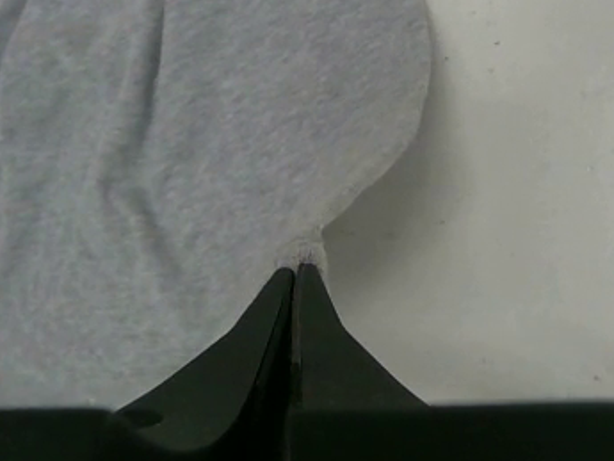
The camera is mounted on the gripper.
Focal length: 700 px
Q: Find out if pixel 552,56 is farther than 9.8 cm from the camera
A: yep
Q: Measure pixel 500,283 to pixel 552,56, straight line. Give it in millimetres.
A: about 74 mm
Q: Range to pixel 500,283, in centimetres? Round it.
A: about 22 cm
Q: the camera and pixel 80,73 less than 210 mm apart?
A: nope
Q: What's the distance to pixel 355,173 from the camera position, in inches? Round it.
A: about 10 in
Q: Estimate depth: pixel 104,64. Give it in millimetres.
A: about 345 mm
